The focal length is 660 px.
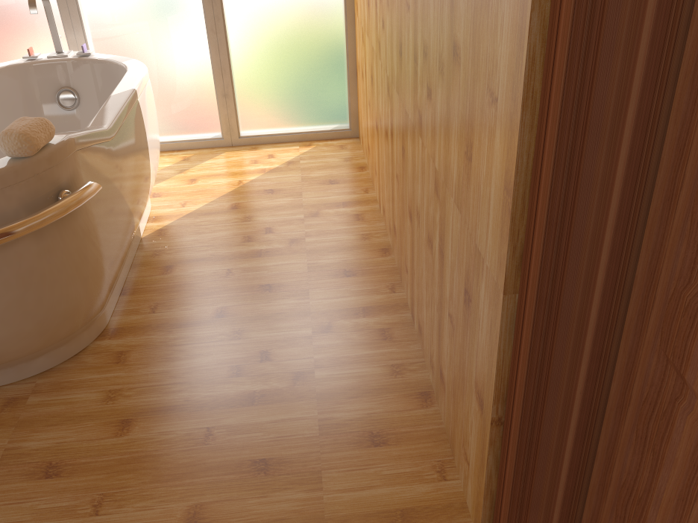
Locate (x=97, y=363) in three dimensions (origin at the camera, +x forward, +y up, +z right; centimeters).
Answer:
(204, -32, -78)

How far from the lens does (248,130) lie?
11.9ft

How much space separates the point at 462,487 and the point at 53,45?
116 inches

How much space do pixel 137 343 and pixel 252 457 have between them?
0.66 metres

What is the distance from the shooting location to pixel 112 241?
2.11 metres

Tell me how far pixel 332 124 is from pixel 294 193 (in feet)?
2.49

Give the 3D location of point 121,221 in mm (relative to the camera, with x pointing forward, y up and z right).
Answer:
(2210, 133, -758)

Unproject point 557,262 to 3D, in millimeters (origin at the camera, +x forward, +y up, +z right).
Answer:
(996, -2, 314)

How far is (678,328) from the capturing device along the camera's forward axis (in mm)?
859

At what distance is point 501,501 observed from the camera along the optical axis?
1323 mm

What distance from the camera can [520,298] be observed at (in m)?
1.10

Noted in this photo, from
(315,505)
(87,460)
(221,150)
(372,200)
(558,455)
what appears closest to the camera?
(558,455)

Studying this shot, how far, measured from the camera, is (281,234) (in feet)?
8.93

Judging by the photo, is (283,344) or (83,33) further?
(83,33)

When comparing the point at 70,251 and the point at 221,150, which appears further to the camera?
the point at 221,150

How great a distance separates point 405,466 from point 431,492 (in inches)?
3.9

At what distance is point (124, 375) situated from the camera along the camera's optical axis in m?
1.99

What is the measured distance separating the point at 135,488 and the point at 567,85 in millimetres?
1357

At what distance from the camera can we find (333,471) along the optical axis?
5.37 feet

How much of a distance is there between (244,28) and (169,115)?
61 centimetres

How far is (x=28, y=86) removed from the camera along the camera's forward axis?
9.81ft

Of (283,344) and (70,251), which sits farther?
(283,344)

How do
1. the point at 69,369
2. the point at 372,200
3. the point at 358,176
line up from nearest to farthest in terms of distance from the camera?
the point at 69,369
the point at 372,200
the point at 358,176
